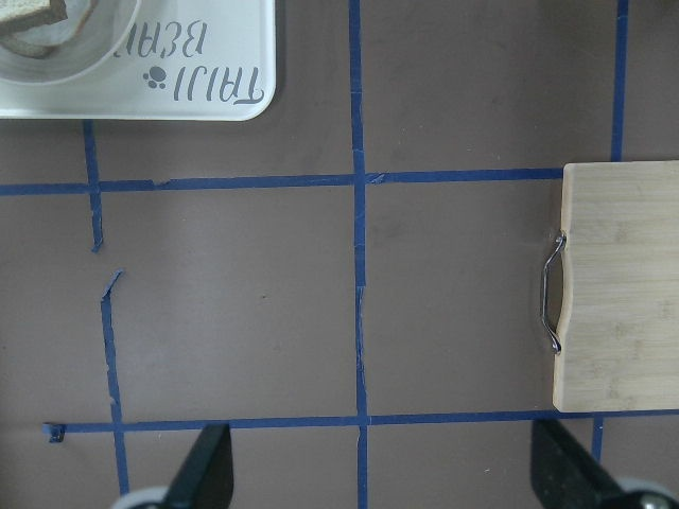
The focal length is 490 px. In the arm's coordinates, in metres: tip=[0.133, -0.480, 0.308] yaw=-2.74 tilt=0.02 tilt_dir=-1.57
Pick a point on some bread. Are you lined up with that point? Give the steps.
Bread: at (13, 21)
Where the gripper would land: (353, 284)
Offset right in the picture ≈ -0.268 m
Offset up in the picture ≈ 0.228 m
Picture right, in the arm's axes = (cos(yaw), sin(yaw)) = (cos(-2.74), sin(-2.74)) = (-0.920, -0.391)
Picture up, in the arm's axes = (-sin(yaw), cos(yaw)) = (0.391, -0.920)
Move = offset right × picture right + offset up × picture up = -0.268 × (-0.920, -0.391) + 0.228 × (0.391, -0.920) = (0.336, -0.105) m
New position = tip + move = (0.133, -0.480) + (0.336, -0.105) = (0.469, -0.585) m
Length of the move = √(0.336² + (-0.105)²) = 0.352 m
Lined up (within 0.02 m)? 0.352 ≥ 0.02, so no
